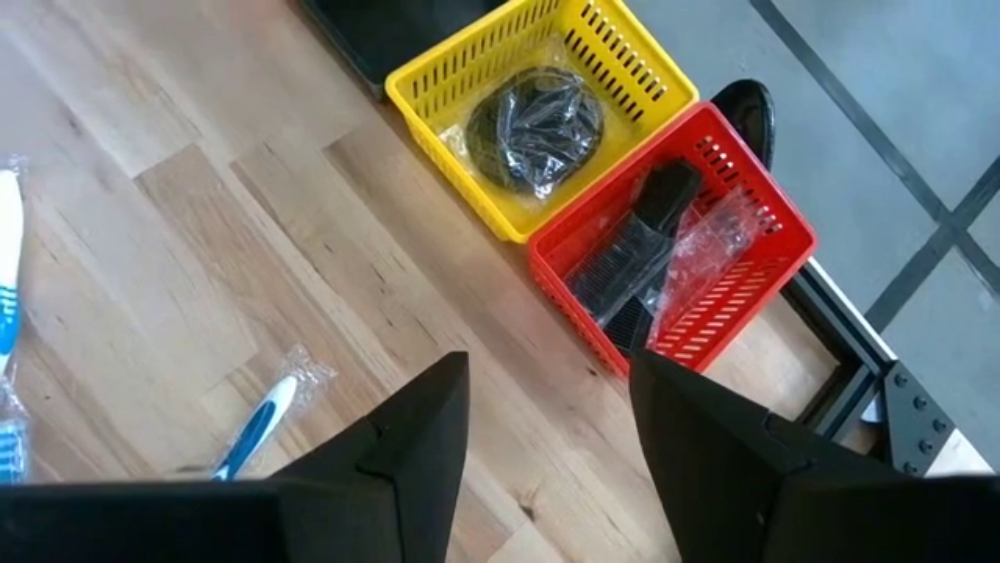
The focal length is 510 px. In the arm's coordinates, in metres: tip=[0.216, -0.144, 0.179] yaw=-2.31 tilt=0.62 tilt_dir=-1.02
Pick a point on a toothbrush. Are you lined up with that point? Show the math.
Toothbrush: at (272, 408)
Spot straight below the gripper: (465, 387)
Offset right in the picture ≈ -0.102 m
Offset up in the picture ≈ -0.012 m
Picture right, in the arm's axes = (cos(yaw), sin(yaw)) = (cos(-2.31), sin(-2.31)) = (-0.674, -0.739)
Picture up, in the arm's axes = (-sin(yaw), cos(yaw)) = (0.739, -0.674)
Move = offset right × picture right + offset up × picture up = -0.102 × (-0.674, -0.739) + (-0.012) × (0.739, -0.674) = (0.060, 0.083) m
Goal = tip + move = (0.216, -0.144) + (0.060, 0.083) = (0.276, -0.061) m
Length of the move = √(0.060² + 0.083²) = 0.102 m
Lined up (within 0.02 m)? 0.102 ≥ 0.02, so no
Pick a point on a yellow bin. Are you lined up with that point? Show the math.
Yellow bin: at (636, 80)
Spot straight below the gripper: (465, 387)
Offset right in the picture ≈ 0.102 m
Offset up in the picture ≈ 0.192 m
Picture right, in the arm's axes = (cos(yaw), sin(yaw)) = (cos(-2.31), sin(-2.31)) = (-0.674, -0.739)
Picture up, in the arm's axes = (-sin(yaw), cos(yaw)) = (0.739, -0.674)
Move = offset right × picture right + offset up × picture up = 0.102 × (-0.674, -0.739) + 0.192 × (0.739, -0.674) = (0.073, -0.205) m
Goal = tip + move = (0.216, -0.144) + (0.073, -0.205) = (0.289, -0.349) m
Length of the move = √(0.073² + (-0.205)²) = 0.218 m
Lined up (within 0.02 m)? 0.218 ≥ 0.02, so no
